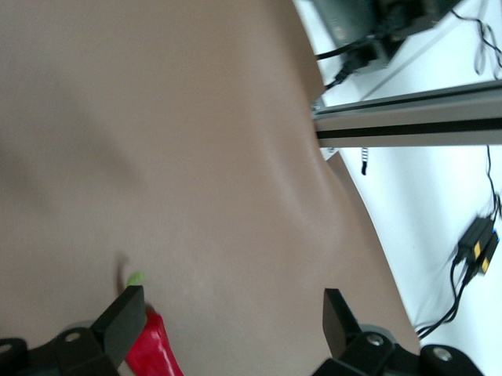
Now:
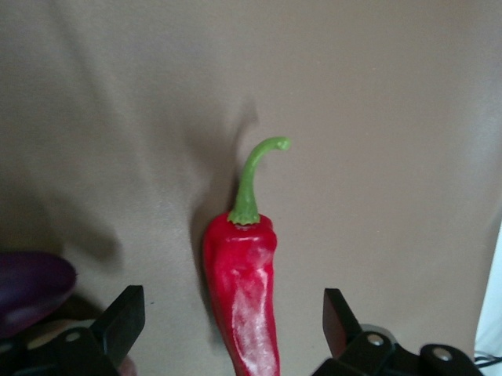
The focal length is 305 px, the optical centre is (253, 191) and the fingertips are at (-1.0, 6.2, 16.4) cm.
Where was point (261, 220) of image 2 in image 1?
[149, 318]
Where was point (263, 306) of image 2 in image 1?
[171, 369]
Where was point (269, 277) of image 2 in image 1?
[167, 350]
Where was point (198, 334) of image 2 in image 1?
out of view
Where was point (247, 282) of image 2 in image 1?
[152, 360]
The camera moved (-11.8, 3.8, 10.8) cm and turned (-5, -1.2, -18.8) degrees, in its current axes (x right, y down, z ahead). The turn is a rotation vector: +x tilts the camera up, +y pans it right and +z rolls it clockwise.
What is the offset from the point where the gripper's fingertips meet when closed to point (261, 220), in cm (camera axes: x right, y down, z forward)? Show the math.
Same point in image 1: (149, 318)
Lens distortion: small
Without the rotation = (149, 318) rotated by (5, 1.2, 18.8) degrees = (129, 250)
Disparity in x = 129 − 261 = -132 px
Pixels from centre = 129 − 253 = -124 px
Depth = (focal length × move right − pixels from centre × move ahead) ÷ disparity = (305 × (-11.8) − (-124) × 10.8) ÷ (-132) = (-3599 − (-1339.2)) ÷ (-132) = -2259.8 ÷ (-132) = 17.1 cm
Right of the camera = (x − centre x) × depth ÷ focal length = (261 − 253) × 17.1 ÷ 305 = 0.4 cm
Down from the camera = (y − centre y) × depth ÷ focal length = (220 − 191) × 17.1 ÷ 305 = 1.6 cm
From the fingertips = (right, down, depth) − fingertips = (0.4, 1.6, 17.1) − (-1.0, 6.2, 16.4) = (1.4, -4.6, 0.7) cm
Between the fingers? no
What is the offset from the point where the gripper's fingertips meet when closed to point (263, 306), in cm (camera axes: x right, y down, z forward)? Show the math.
Same point in image 1: (171, 369)
Lens distortion: small
Without the rotation = (171, 369) rotated by (5, 1.2, 18.8) degrees = (135, 302)
Disparity in x = 135 − 263 = -128 px
Pixels from centre = 135 − 253 = -118 px
Depth = (focal length × move right − pixels from centre × move ahead) ÷ disparity = (305 × (-11.8) − (-118) × 10.8) ÷ (-128) = (-3599 − (-1274.4)) ÷ (-128) = -2324.6 ÷ (-128) = 18.2 cm
Right of the camera = (x − centre x) × depth ÷ focal length = (263 − 253) × 18.2 ÷ 305 = 0.6 cm
Down from the camera = (y − centre y) × depth ÷ focal length = (306 − 191) × 18.2 ÷ 305 = 6.9 cm
From the fingertips = (right, down, depth) − fingertips = (0.6, 6.9, 18.2) − (-1.0, 6.2, 16.4) = (1.6, 0.7, 1.8) cm
Between the fingers? no
